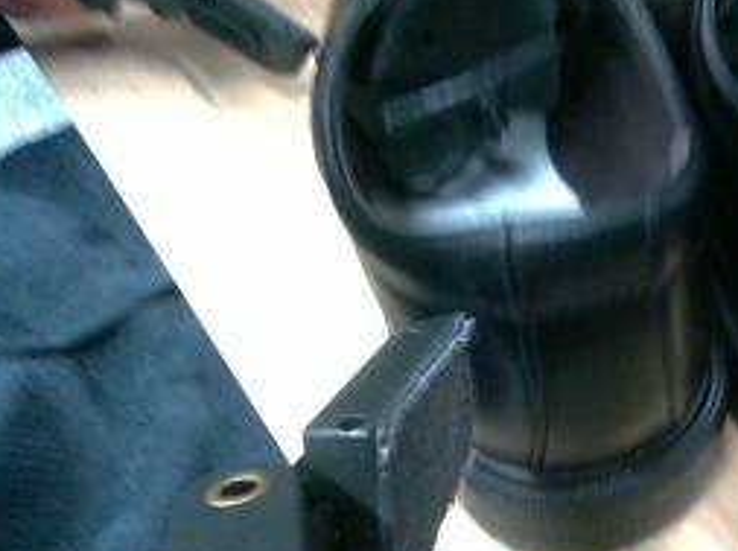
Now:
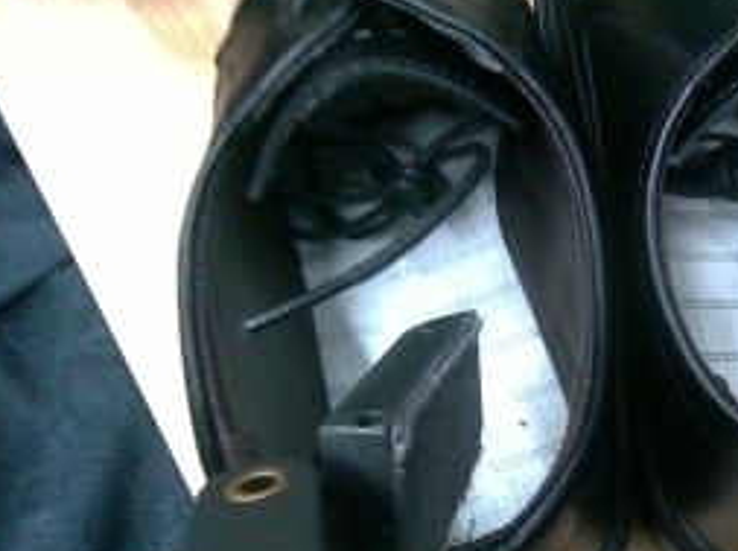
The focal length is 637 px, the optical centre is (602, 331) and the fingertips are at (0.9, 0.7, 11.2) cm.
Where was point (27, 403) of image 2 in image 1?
[108, 425]
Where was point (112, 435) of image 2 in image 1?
[190, 444]
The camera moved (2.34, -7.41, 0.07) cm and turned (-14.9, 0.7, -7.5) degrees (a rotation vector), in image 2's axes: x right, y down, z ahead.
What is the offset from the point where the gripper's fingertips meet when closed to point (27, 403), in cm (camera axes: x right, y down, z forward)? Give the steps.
Same point in image 1: (108, 425)
Lens distortion: small
With the camera's turn undone = (108, 425) rotated by (14.9, -0.7, 7.5) degrees = (94, 192)
Disparity in y = 192 - 403 = -211 px
Pixels from centre = 192 - 331 = -139 px
Depth = (focal length * move down - pixels from centre * move ahead) / disparity = (637 * (-7.41) - (-139) * 0.07) / (-211) = (-4720.17 - (-9.73)) / (-211) = -4710.44 / (-211) = 22.3 cm
Right of the camera: about -20.4 cm
Down from the camera: about 2.6 cm
Offset = (right, down, depth) - fingertips = (-20.4, 2.6, 22.3) - (0.9, 0.7, 11.2) = (-21.3, 1.9, 11.1) cm
Is that point where the fingertips would close? no
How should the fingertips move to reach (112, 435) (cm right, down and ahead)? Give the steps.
Same point in image 1: (190, 444)
Lens distortion: small
With the camera's turn undone = (190, 444) rotated by (14.9, -0.7, 7.5) degrees = (179, 222)
Disparity in y = 222 - 435 = -213 px
Pixels from centre = 222 - 331 = -109 px
Depth = (focal length * move down - pixels from centre * move ahead) / disparity = (637 * (-7.41) - (-109) * 0.07) / (-213) = (-4720.17 - (-7.63)) / (-213) = -4712.54 / (-213) = 22.1 cm
Right of the camera: about -17.2 cm
Down from the camera: about 3.7 cm
Offset = (right, down, depth) - fingertips = (-17.2, 3.7, 22.1) - (0.9, 0.7, 11.2) = (-18.1, 3.0, 10.9) cm
Is that point where the fingertips would close? no
